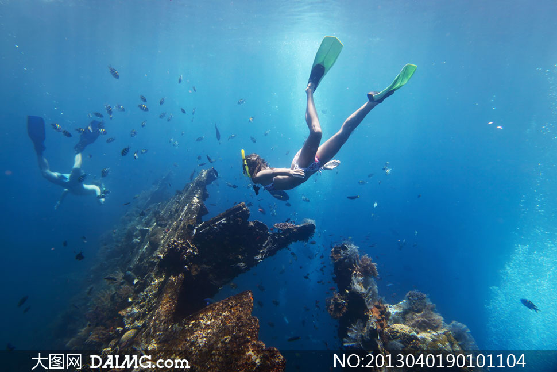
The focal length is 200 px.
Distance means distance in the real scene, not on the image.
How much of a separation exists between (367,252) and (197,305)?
82.6 feet

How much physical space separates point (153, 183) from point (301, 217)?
23441 mm

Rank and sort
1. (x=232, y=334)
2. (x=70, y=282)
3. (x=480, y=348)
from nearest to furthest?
(x=232, y=334), (x=70, y=282), (x=480, y=348)

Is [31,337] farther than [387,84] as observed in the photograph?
No

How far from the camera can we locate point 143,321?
16.8 feet

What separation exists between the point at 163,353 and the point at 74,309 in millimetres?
17796

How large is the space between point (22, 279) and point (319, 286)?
31.3m

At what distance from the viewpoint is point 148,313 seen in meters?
5.23

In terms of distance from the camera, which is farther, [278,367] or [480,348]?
[480,348]

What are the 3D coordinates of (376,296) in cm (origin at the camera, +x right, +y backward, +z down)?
(336, -686, 377)

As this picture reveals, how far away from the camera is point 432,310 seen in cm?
743

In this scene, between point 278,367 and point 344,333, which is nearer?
point 278,367

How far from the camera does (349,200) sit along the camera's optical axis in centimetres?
3534

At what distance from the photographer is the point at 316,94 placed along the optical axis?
75.6 m

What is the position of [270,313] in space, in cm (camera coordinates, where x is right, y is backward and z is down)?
(-53, -1384, 879)

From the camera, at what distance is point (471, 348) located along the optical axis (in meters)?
6.78

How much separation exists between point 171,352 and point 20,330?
23.7 meters

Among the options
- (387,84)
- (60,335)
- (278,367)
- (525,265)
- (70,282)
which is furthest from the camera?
(387,84)

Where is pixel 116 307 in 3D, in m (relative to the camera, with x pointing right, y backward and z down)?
(-5.92, -7.34, 4.46)

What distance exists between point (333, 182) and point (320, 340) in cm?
2984

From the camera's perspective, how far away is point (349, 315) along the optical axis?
576 centimetres

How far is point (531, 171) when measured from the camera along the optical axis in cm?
4241

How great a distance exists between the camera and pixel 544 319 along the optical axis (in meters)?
25.1
